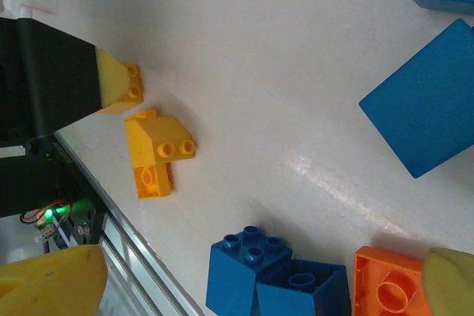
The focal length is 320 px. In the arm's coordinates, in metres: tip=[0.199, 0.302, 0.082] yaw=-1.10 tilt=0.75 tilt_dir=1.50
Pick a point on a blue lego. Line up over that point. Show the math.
Blue lego: at (456, 92)
Where the gripper would land: (358, 207)
Error right in the image ≈ 0.040 m
Error up in the image ≈ 0.050 m
Image right, in the arm's axes = (cos(yaw), sin(yaw)) = (cos(-1.10), sin(-1.10)) = (0.454, -0.891)
Image up, in the arm's axes = (-sin(yaw), cos(yaw)) = (0.891, 0.454)
Move = error right * image right + error up * image up = 0.040 * (0.454, -0.891) + 0.050 * (0.891, 0.454) = (0.063, -0.013) m
Target = tip + move = (0.199, 0.302) + (0.063, -0.013) = (0.262, 0.289) m
Distance to move = sqrt(0.063^2 + (-0.013)^2) = 0.064 m
Already lined up (within 0.02 m)? 0.064 >= 0.02, so no
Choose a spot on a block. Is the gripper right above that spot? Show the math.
Block: at (304, 299)
Where the gripper would land: (358, 207)
Error right in the image ≈ -0.010 m
Error up in the image ≈ -0.034 m
Image right, in the arm's axes = (cos(yaw), sin(yaw)) = (cos(-1.10), sin(-1.10)) = (0.454, -0.891)
Image up, in the arm's axes = (-sin(yaw), cos(yaw)) = (0.891, 0.454)
Move = error right * image right + error up * image up = -0.010 * (0.454, -0.891) + (-0.034) * (0.891, 0.454) = (-0.035, -0.007) m
Target = tip + move = (0.199, 0.302) + (-0.035, -0.007) = (0.164, 0.295) m
Distance to move = sqrt((-0.035)^2 + (-0.007)^2) = 0.036 m
Lined up (within 0.02 m)? 0.036 >= 0.02, so no
